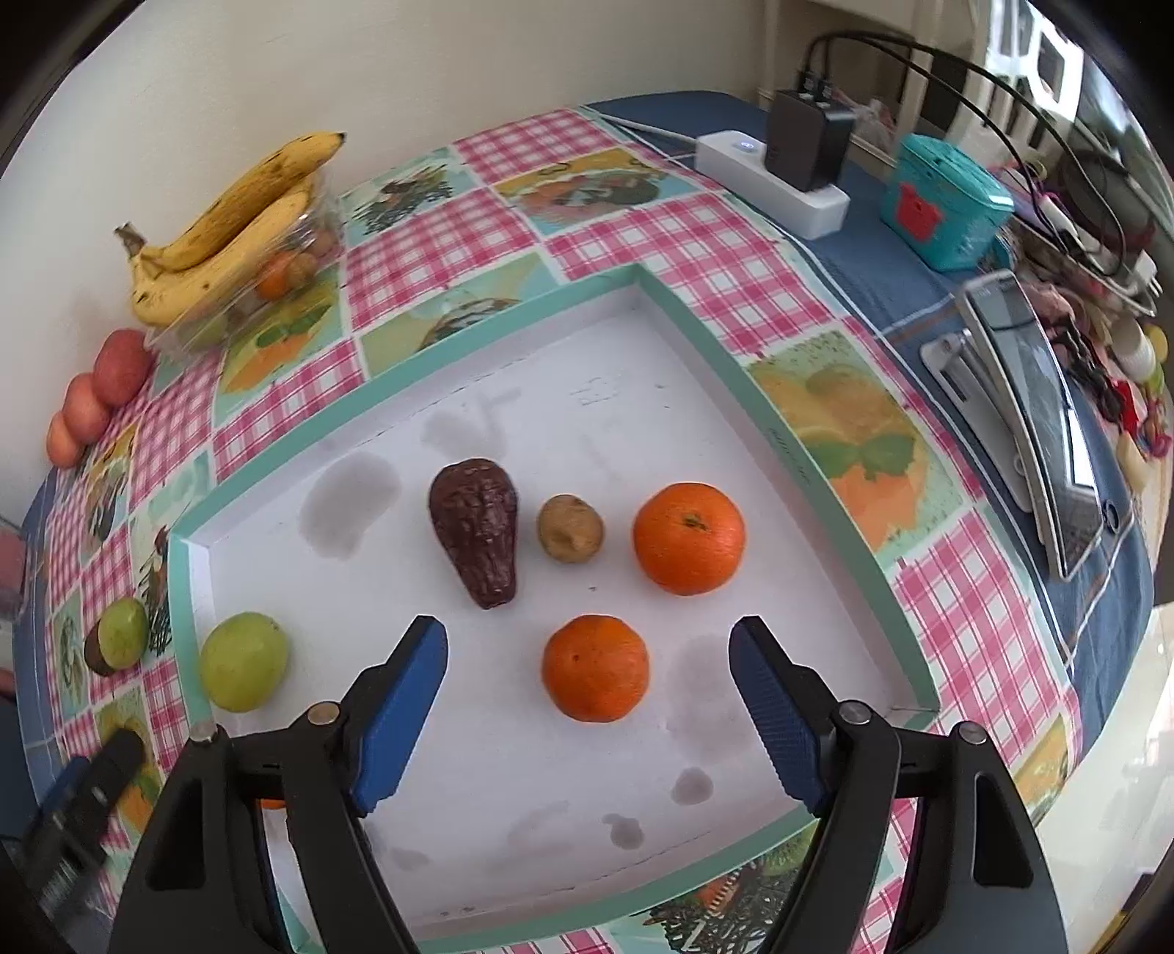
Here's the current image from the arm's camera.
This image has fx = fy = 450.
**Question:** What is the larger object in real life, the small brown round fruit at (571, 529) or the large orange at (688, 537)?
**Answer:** large orange

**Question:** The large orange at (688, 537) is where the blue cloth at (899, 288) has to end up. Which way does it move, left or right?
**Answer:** left

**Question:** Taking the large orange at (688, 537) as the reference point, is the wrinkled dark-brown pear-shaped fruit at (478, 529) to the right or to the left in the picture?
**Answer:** left

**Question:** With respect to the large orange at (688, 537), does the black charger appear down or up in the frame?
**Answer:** up

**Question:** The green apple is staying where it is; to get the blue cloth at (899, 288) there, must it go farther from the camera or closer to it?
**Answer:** closer

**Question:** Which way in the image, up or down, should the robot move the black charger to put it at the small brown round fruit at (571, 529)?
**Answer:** down

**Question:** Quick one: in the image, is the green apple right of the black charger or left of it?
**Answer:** left

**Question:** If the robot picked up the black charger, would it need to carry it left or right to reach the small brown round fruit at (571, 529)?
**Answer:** left

